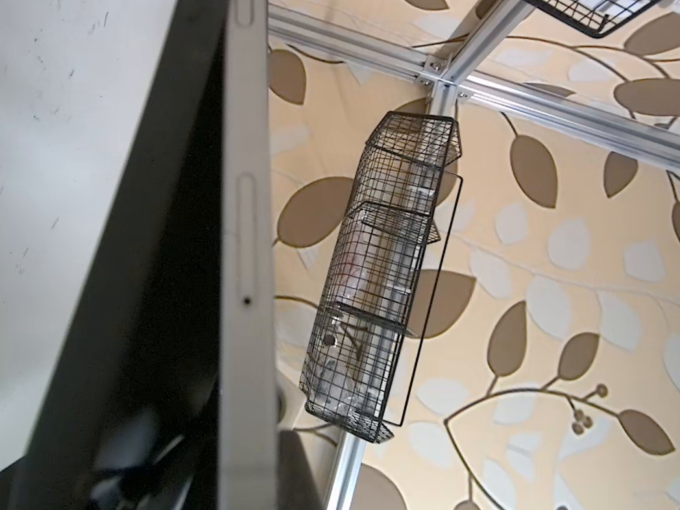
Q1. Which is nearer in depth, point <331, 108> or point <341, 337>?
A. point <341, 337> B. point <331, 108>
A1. A

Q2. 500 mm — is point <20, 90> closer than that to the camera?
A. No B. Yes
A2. B

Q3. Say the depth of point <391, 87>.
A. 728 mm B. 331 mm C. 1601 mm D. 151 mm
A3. A

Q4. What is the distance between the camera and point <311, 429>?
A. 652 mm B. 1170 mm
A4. A

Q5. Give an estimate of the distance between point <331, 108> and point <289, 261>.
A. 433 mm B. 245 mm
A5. B

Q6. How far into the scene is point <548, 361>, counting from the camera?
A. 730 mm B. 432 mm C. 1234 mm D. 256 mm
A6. A

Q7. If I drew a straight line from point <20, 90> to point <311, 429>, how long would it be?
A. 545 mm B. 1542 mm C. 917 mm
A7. A

